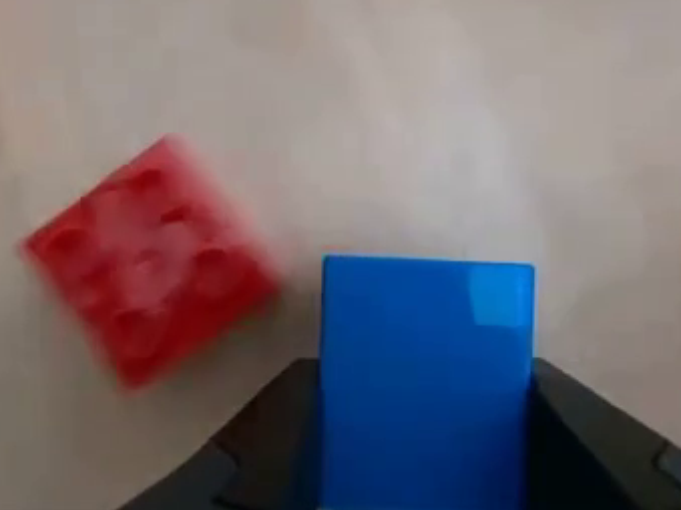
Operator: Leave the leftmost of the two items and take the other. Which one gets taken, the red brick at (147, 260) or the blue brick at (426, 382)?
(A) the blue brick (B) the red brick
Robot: A
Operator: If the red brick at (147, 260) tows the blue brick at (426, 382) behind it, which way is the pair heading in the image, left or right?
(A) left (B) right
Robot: A
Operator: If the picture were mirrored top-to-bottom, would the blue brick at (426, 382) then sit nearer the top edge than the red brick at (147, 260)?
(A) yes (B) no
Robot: A
